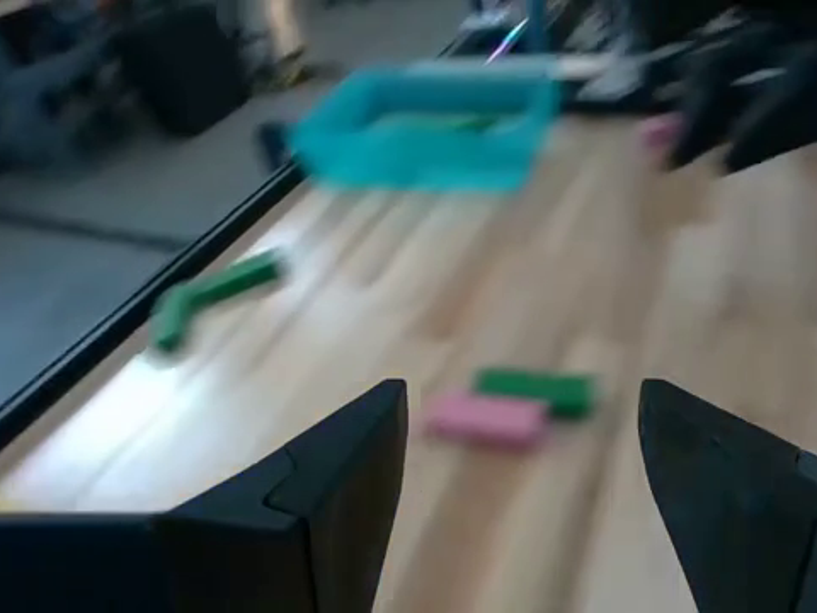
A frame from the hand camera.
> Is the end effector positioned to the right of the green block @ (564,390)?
no
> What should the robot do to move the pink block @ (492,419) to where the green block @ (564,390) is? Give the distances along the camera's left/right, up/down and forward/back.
right by 4.3 centimetres, up by 1.6 centimetres, forward by 0.7 centimetres
